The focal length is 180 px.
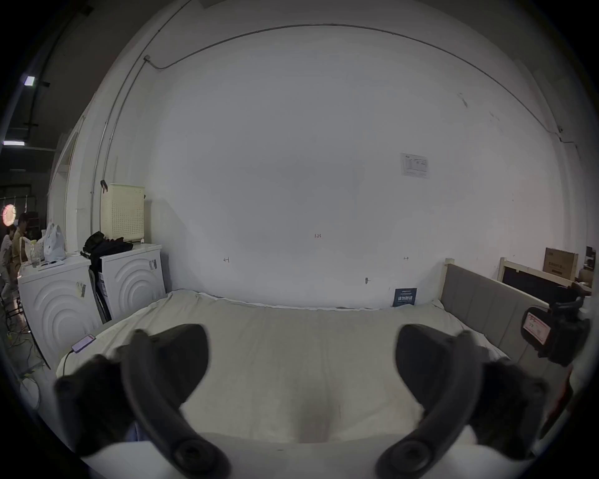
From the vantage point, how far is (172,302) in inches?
36.11

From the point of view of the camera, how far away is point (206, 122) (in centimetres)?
109.9

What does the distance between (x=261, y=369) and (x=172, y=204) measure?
139.2 cm

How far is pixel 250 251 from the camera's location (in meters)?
1.174

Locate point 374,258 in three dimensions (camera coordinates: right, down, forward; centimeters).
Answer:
(48.3, 12.2, 108.7)

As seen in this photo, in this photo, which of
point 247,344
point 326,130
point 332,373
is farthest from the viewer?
point 326,130

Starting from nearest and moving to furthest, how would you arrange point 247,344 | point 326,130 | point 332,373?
point 332,373
point 247,344
point 326,130

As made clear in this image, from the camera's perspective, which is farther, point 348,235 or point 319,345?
point 348,235

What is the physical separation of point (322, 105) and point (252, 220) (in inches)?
37.33

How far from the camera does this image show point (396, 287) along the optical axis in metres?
1.083

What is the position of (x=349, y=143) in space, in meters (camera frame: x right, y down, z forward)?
(0.326, -0.632, 1.027)

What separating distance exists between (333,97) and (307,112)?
0.234 meters

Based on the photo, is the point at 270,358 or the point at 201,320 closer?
the point at 270,358

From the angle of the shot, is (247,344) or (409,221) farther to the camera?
(409,221)

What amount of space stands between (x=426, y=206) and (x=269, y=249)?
1117 millimetres

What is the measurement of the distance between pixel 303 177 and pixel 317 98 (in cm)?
63.2

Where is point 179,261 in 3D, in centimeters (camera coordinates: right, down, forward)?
(-101.0, 17.6, 126.8)

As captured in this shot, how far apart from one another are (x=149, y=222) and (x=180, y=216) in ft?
1.473

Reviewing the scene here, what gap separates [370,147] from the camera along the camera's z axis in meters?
1.016

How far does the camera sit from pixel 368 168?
40.72 inches

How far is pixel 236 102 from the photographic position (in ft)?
3.452

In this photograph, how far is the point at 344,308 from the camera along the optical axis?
3.667 feet

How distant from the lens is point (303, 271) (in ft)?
3.754
